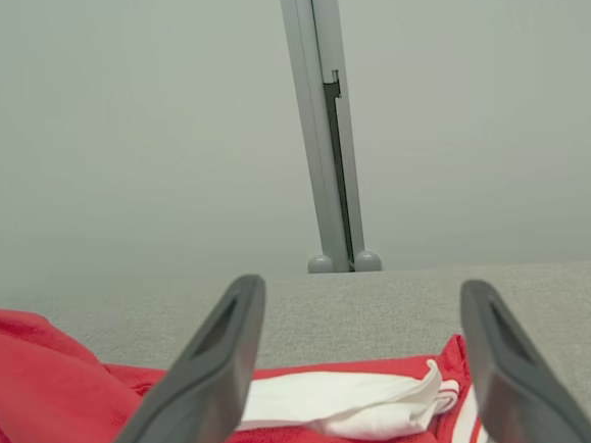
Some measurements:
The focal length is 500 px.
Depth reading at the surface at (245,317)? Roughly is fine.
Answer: 9 cm
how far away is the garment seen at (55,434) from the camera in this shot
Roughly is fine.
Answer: 23 cm
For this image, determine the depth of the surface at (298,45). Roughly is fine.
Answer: 66 cm
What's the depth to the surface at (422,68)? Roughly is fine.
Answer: 63 cm
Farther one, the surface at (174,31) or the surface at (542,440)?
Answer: The surface at (174,31)
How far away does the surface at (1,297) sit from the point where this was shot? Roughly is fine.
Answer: 56 cm
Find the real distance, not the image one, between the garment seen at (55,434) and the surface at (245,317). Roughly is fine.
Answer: 18 cm
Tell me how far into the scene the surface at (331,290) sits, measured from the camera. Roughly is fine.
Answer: 43 cm
